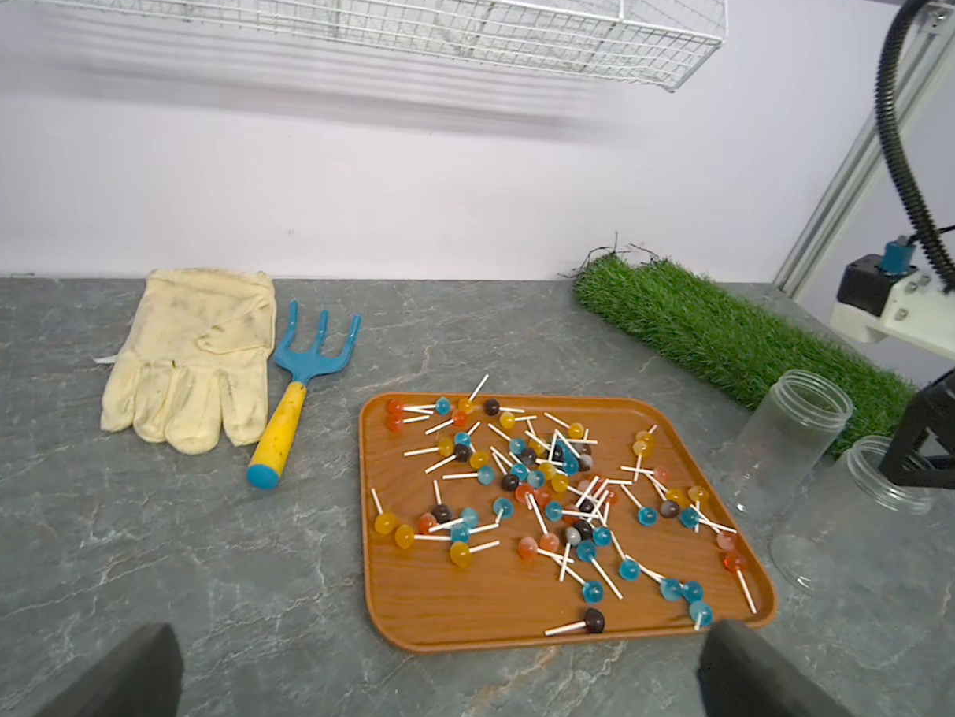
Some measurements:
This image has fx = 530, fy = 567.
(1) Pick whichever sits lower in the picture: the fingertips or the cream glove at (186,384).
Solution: The fingertips are lower in the picture.
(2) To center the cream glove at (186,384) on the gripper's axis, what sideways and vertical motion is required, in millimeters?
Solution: The sideways and vertical offset from the gripper's axis to the cream glove at (186,384) is 206 millimeters to the left and 140 millimeters down.
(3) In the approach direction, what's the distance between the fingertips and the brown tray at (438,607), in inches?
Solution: Approximately 7 inches.
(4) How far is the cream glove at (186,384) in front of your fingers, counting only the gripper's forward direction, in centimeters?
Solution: Estimated 33 centimeters.
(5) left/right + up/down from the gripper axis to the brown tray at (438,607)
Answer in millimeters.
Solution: To center the brown tray at (438,607) on the tool axis, the gripper moves 8 millimeters to the right and 212 millimeters down.
